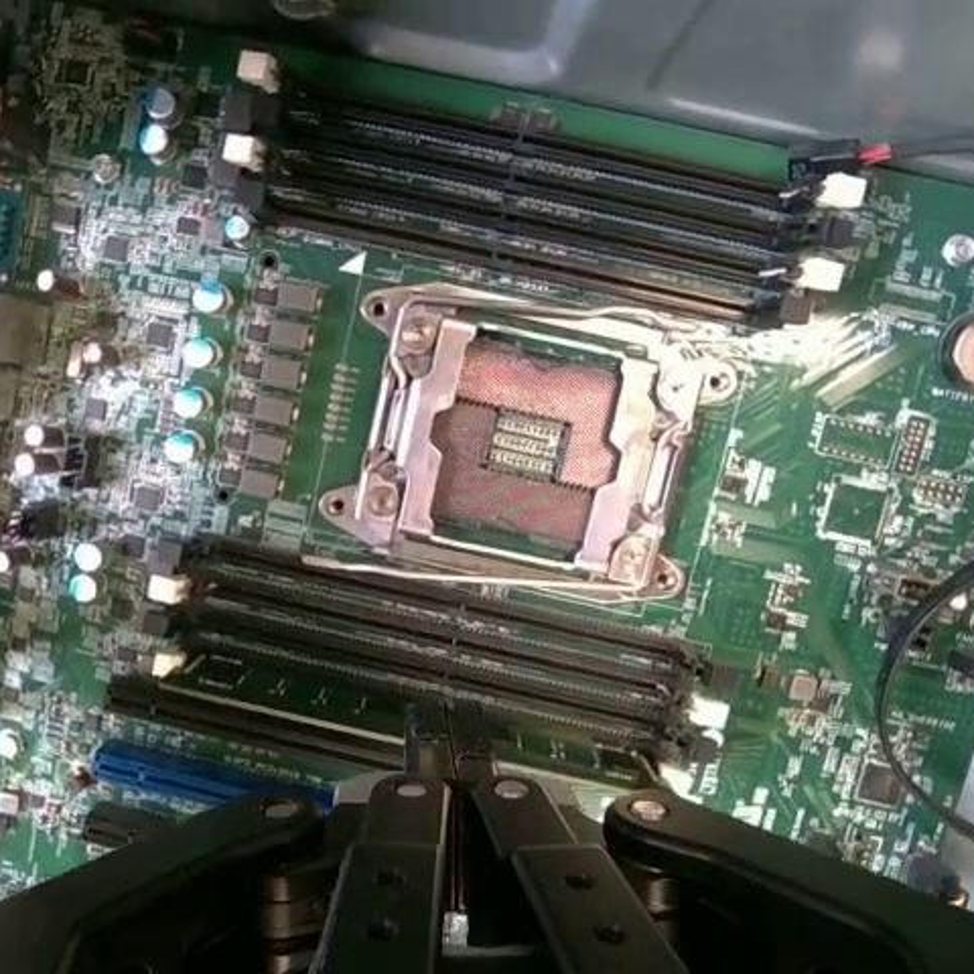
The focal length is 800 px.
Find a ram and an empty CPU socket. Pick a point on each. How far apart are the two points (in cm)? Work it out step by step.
Ram: pixel (276, 711), depth ≈ 20.0 cm
Empty CPU socket: pixel (520, 437), depth ≈ 21.8 cm
Offset across the image ≈ 9.5 cm
Depth offset = 21.8 − 20.0 = 1.8 cm
Total distance = √(offset across the image² + depth offset²) = √(9.5² + 1.8²) = 9.7 cm
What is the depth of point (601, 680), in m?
0.222
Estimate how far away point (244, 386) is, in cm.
22.3
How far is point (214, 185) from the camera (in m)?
0.217
